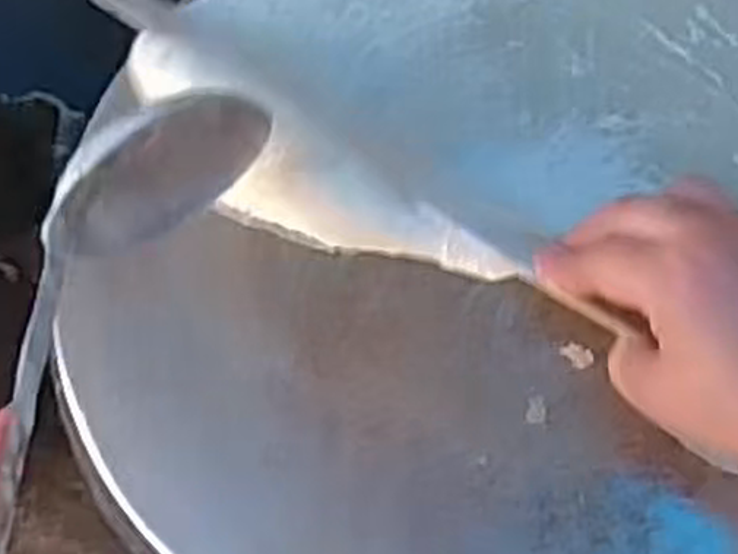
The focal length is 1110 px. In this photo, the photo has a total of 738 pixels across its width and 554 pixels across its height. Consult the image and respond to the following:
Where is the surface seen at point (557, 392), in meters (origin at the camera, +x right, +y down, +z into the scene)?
(0.077, 0.047, 0.450)

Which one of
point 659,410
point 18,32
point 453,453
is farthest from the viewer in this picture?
point 18,32

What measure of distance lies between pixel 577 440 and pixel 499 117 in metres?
0.151

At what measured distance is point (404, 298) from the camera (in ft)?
1.556

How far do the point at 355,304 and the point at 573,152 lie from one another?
4.65 inches

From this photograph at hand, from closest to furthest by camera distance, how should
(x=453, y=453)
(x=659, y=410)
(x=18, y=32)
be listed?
(x=659, y=410) → (x=453, y=453) → (x=18, y=32)

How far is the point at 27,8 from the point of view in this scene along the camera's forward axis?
93.3 centimetres

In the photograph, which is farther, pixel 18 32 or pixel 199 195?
pixel 18 32

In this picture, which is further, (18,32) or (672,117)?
(18,32)

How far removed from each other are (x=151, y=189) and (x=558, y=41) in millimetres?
202

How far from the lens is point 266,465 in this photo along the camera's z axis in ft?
1.516

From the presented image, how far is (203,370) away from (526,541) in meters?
0.151

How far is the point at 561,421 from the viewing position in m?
0.446

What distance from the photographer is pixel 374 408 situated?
1.514ft

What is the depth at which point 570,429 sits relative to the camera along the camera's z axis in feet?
1.460

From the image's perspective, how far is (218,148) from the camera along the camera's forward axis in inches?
18.28

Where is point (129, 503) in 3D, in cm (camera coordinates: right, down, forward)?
(-9.5, 9.0, 46.4)

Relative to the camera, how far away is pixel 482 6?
531 millimetres

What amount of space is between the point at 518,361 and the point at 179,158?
0.162 meters

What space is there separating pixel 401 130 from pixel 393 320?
8.7 centimetres

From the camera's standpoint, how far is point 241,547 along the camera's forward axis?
1.494 feet

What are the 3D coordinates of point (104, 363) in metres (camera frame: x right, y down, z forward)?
(-0.111, 0.036, 0.488)

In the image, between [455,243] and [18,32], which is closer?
[455,243]
